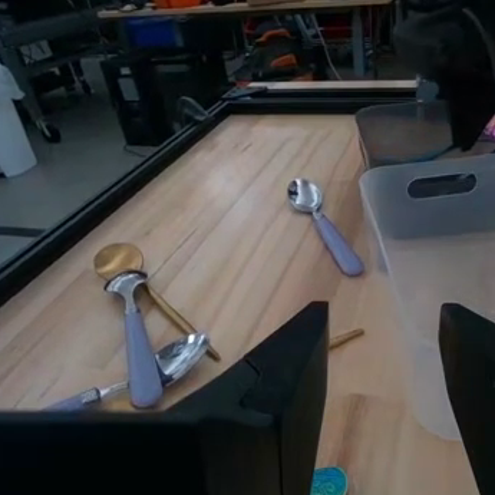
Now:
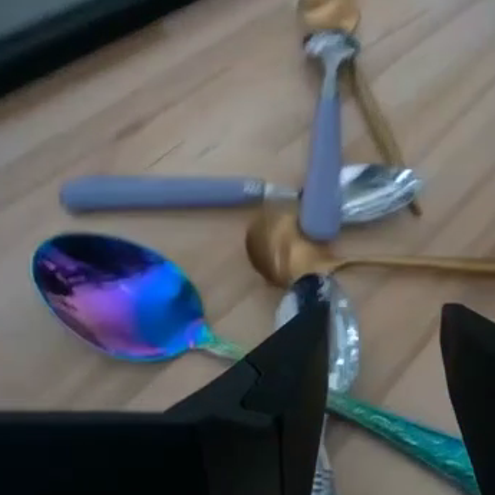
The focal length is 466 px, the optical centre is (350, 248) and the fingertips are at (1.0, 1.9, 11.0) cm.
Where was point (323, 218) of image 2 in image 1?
[149, 390]
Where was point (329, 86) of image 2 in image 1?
[130, 307]
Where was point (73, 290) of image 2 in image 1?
out of view
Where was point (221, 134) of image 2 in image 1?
[58, 371]
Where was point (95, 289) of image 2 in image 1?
out of view
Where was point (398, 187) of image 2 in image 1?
[195, 345]
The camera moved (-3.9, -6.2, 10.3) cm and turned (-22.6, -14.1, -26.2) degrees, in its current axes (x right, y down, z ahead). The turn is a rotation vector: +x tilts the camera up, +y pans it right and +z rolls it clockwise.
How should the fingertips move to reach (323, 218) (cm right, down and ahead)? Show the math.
Match in image 1: (149, 390)
Lens distortion: small
Without the rotation = (149, 390) rotated by (22.6, 14.1, 26.2) degrees = (275, 134)
Disparity in y = 134 - 218 = -84 px
Pixels from centre = 134 - 248 = -114 px
Depth = (focal length * move down - pixels from centre * move ahead) / disparity = (466 * (-6.2) - (-114) * 10.3) / (-84) = (-2889.2 - (-1174.2)) / (-84) = -1715 / (-84) = 20.4 cm
Right of the camera = (x - centre x) * depth / focal length = (323 - 350) * 20.4 / 466 = -1.2 cm
Down from the camera = (y - centre y) * depth / focal length = (218 - 248) * 20.4 / 466 = -1.3 cm
From the fingertips = (right, down, depth) - fingertips = (-1.2, -1.3, 20.4) - (1.0, 1.9, 11.0) = (-2.2, -3.2, 9.4) cm
Between the fingers? no
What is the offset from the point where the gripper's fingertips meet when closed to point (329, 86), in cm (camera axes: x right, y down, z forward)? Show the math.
Match in image 1: (130, 307)
Lens distortion: small
Without the rotation = (130, 307) rotated by (22.6, 14.1, 26.2) degrees = (285, 50)
Disparity in x = 285 - 329 = -44 px
Pixels from centre = 285 - 350 = -65 px
Depth = (focal length * move right - pixels from centre * move ahead) / disparity = (466 * (-3.9) - (-65) * 10.3) / (-44) = (-1817.4 - (-669.5)) / (-44) = -1147.9 / (-44) = 26.1 cm
Right of the camera = (x - centre x) * depth / focal length = (329 - 350) * 26.1 / 466 = -1.2 cm
Down from the camera = (y - centre y) * depth / focal length = (86 - 248) * 26.1 / 466 = -9.1 cm
From the fingertips = (right, down, depth) - fingertips = (-1.2, -9.1, 26.1) - (1.0, 1.9, 11.0) = (-2.2, -11.0, 15.1) cm
Between the fingers? no
